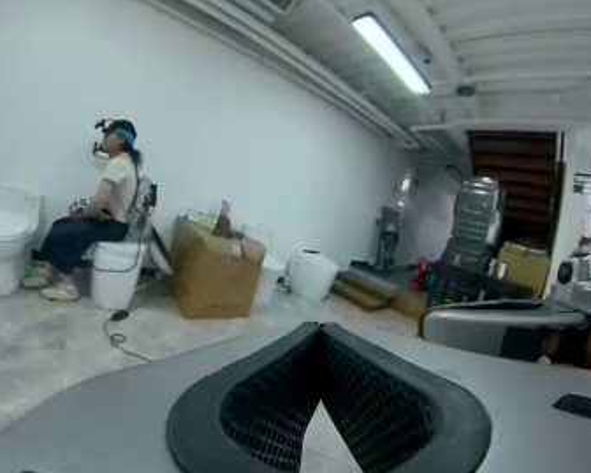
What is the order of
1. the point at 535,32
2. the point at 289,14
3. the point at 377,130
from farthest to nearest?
the point at 377,130, the point at 289,14, the point at 535,32

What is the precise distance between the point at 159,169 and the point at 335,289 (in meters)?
2.643

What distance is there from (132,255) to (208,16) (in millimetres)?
2305

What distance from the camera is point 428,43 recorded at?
1803 millimetres

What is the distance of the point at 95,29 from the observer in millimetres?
1576

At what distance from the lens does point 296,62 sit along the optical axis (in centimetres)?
239.6

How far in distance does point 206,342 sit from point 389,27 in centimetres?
307.3

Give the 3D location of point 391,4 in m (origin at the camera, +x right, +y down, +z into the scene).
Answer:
(0.782, -1.925, 1.627)

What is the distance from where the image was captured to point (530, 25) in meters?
1.228

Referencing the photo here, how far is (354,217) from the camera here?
413.7cm

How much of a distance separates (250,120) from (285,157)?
0.625 meters

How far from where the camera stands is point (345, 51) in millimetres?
2542

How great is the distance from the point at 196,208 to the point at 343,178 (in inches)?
85.11

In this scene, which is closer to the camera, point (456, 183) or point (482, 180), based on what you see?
point (482, 180)

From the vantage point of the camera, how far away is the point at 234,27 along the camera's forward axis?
1.954m

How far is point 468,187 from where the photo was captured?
3077 millimetres

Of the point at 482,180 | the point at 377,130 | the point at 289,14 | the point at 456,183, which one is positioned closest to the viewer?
the point at 289,14

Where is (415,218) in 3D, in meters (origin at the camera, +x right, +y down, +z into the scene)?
(2.515, -0.326, 5.235)

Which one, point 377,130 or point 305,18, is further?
point 377,130

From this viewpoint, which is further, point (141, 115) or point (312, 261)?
point (312, 261)

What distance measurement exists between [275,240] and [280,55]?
2.105m

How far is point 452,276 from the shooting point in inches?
98.29

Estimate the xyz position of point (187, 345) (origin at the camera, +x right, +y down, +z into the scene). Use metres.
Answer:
(-0.710, 0.728, 1.686)
